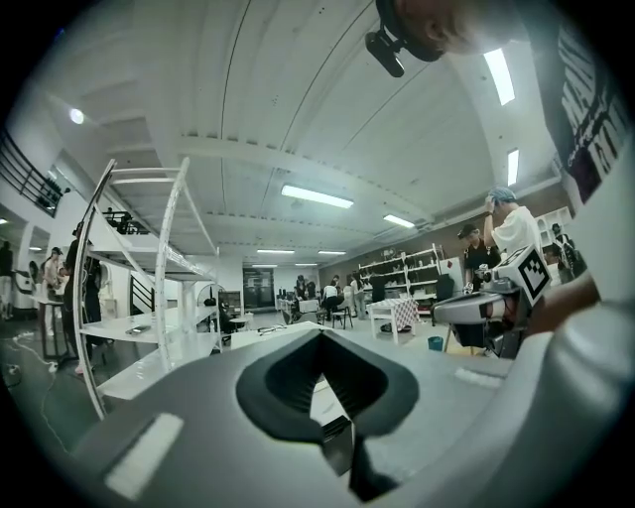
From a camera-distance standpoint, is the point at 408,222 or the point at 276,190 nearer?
the point at 276,190

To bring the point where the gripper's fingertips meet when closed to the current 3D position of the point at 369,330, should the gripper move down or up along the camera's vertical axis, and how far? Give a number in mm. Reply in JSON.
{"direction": "down", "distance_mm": 1860}

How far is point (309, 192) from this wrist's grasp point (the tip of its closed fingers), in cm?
213.8

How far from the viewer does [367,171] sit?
2122 millimetres

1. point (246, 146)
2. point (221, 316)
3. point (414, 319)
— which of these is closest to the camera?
point (246, 146)

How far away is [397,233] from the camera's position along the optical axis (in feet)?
15.12

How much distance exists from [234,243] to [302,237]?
2381mm

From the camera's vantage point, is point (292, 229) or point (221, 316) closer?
point (221, 316)

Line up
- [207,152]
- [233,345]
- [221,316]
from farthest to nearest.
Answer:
[221,316], [207,152], [233,345]

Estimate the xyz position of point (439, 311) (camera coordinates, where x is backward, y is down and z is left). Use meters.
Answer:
(-0.175, 0.083, -0.177)

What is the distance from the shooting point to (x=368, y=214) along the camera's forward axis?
3.63 meters

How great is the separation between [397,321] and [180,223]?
3.23 metres

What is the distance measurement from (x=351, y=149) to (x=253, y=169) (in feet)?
4.57

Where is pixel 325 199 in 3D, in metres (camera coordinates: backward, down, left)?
(-2.218, -0.846, -0.123)

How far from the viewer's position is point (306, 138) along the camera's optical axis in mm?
1507

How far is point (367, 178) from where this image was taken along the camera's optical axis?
7.510ft

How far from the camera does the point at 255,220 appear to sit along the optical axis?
333.0 centimetres

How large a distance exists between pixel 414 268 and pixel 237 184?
4.69m

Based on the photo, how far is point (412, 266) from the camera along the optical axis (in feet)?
13.00

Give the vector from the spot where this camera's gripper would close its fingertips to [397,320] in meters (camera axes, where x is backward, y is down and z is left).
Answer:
(-2.164, 1.094, -1.361)

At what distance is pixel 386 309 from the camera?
240.3cm

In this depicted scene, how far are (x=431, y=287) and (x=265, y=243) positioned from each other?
209.13 inches

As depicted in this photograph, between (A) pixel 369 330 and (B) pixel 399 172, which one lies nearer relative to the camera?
(B) pixel 399 172

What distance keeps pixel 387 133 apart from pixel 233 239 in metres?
4.78

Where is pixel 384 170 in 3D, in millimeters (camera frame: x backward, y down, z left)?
(-2086, -1355, -1063)

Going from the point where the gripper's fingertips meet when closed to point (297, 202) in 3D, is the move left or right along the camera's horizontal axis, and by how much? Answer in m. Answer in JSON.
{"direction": "left", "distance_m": 0.336}

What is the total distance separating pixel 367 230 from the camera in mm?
4673
